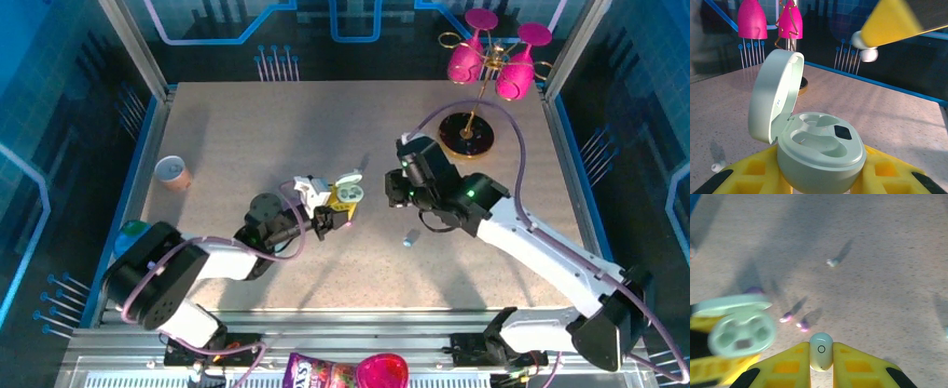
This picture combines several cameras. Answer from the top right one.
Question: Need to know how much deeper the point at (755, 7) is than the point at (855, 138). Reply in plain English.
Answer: Depth difference is 0.347 m.

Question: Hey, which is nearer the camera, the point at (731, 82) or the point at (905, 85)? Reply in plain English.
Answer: Going with the point at (731, 82).

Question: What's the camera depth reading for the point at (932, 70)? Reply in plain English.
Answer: Somewhere near 0.571 m.

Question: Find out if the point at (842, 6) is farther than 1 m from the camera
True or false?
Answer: False

